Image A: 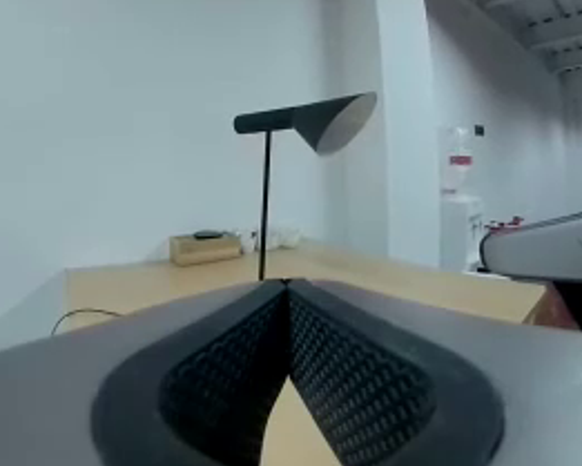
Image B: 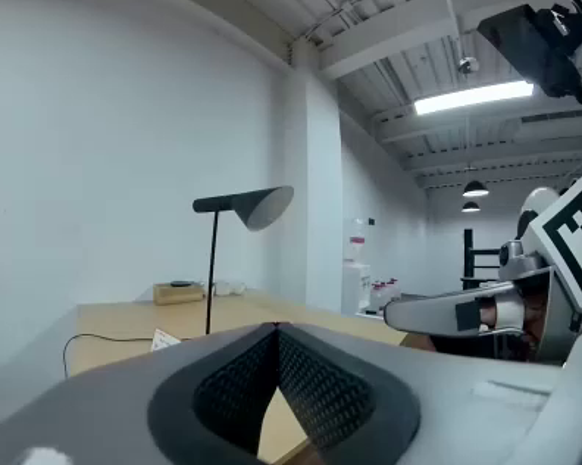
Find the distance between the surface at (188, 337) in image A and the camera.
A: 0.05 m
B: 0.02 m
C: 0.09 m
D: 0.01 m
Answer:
C
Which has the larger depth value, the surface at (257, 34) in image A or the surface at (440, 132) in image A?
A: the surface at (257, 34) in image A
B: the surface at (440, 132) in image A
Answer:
B
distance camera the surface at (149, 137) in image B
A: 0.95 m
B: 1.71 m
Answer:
A
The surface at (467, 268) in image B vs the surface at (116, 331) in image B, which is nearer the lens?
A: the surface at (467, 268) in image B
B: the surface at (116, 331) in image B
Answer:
B
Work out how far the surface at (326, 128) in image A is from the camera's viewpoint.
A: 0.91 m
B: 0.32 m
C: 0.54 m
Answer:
C
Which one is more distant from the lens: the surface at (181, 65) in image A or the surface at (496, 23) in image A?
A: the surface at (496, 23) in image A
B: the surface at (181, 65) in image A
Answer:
A
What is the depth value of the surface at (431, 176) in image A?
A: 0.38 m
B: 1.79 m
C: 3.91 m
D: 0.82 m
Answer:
B
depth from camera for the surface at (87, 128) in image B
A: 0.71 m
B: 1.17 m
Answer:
A
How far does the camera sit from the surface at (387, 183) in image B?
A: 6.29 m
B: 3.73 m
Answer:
B
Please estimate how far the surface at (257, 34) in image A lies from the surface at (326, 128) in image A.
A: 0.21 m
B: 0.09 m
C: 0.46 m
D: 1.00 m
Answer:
D
